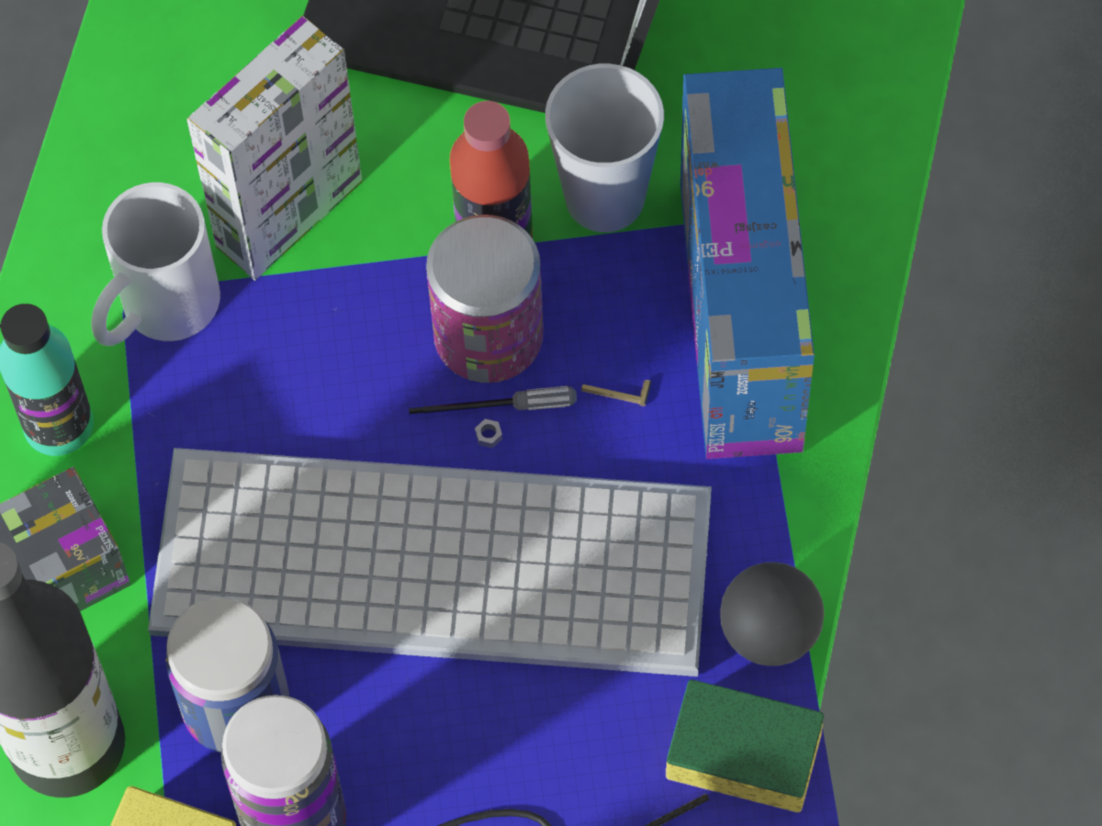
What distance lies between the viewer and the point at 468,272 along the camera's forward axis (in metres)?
2.285

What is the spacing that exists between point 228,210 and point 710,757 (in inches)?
19.10

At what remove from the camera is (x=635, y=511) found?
231.3 centimetres

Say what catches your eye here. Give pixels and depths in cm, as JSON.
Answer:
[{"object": "jar", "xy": [282, 765], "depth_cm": 210.2}, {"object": "sponge", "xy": [744, 745], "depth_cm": 222.5}]

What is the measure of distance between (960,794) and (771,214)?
41.66 inches

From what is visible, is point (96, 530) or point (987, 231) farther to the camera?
point (987, 231)

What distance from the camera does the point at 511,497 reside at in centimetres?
231.9

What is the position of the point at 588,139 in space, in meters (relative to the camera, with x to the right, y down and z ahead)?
(0.025, -0.187, 2.408)

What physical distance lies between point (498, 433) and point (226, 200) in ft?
0.778

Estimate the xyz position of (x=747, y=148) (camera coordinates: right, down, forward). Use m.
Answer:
(0.126, -0.171, 2.271)

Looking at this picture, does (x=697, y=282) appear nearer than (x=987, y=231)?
Yes

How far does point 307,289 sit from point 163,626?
10.45 inches

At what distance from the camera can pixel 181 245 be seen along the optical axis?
2.398m

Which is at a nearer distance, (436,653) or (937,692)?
(436,653)

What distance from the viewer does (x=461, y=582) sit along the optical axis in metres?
2.295

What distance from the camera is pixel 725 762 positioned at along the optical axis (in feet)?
7.284

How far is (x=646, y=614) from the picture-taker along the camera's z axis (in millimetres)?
2283

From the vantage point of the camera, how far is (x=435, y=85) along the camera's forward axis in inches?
96.98
